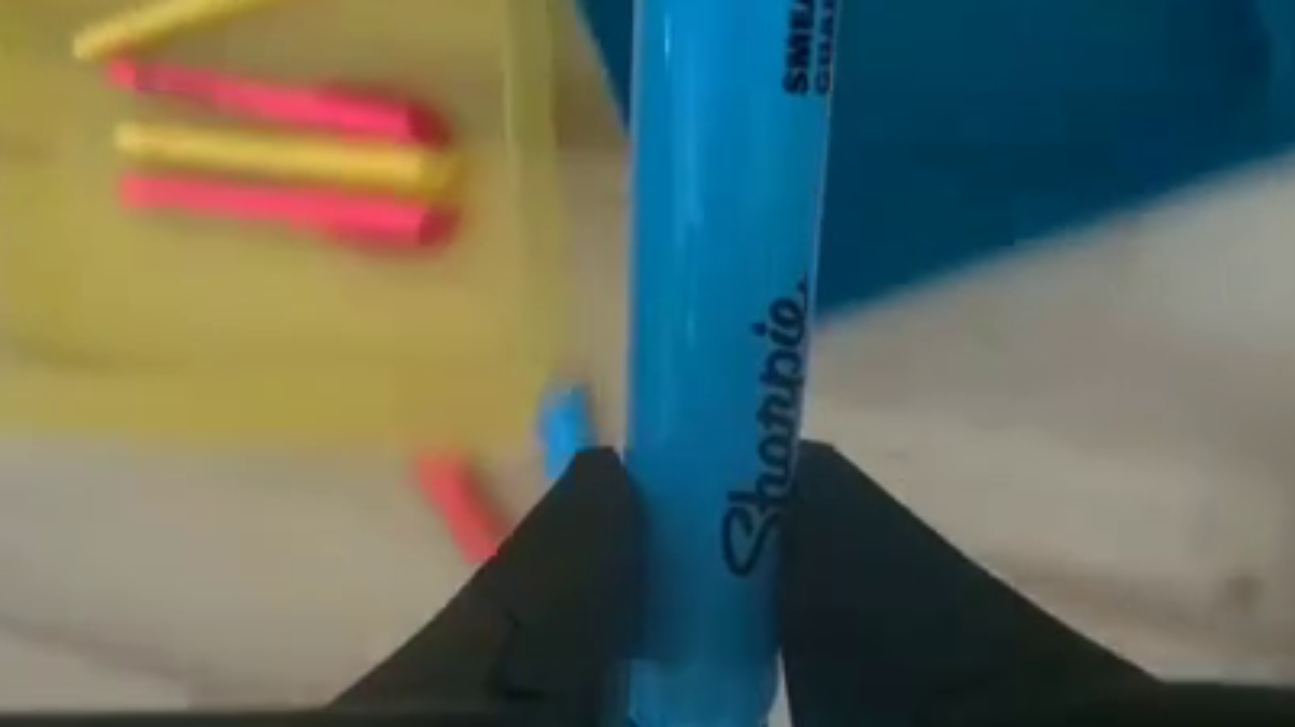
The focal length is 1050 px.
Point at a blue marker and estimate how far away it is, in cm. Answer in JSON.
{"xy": [718, 182], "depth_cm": 8.6}
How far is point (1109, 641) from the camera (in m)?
0.348
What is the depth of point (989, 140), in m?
0.327
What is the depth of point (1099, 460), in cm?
33.7
